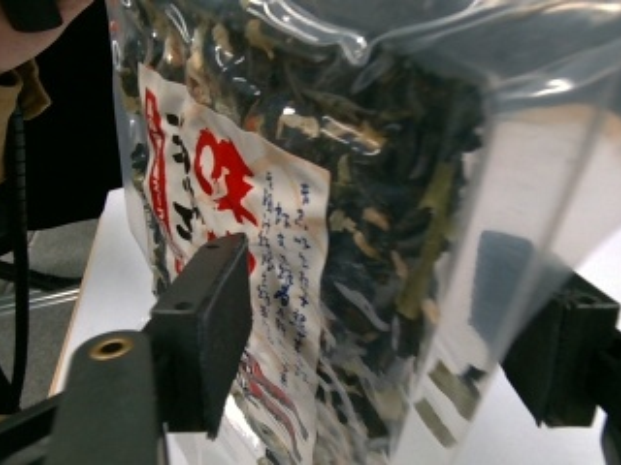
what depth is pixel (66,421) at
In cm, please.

5.0cm

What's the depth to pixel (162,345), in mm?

70mm

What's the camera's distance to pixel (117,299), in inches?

12.6in

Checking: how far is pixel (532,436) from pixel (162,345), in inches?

8.2in

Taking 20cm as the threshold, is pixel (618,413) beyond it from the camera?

no

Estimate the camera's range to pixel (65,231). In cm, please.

154.4cm

